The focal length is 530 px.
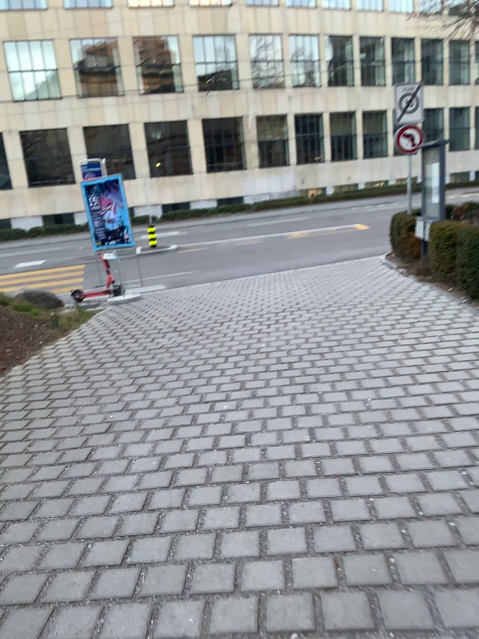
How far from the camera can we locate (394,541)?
220 cm

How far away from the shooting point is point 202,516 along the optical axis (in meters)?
2.52

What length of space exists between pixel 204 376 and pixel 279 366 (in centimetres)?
66

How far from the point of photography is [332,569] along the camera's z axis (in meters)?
2.08

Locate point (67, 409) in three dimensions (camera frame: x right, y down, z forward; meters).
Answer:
(-1.36, 0.77, 4.23)

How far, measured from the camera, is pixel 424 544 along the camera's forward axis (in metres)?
2.17

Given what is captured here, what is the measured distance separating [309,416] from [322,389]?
500 mm

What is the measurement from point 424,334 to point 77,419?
3163 millimetres

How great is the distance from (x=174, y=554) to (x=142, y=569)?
0.48 ft

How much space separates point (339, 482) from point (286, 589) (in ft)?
2.58

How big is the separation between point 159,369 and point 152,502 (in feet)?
7.50

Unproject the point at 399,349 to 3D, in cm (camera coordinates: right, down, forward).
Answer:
(141, 32, 466)

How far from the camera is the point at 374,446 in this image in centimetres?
301

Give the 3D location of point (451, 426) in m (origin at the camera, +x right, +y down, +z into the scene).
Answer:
(1.25, 0.67, 3.12)

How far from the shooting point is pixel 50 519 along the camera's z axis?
2.66 metres

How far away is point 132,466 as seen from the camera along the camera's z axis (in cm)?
312

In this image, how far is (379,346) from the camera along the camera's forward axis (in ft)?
15.8

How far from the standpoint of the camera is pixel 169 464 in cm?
309

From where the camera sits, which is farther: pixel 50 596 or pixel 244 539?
pixel 244 539
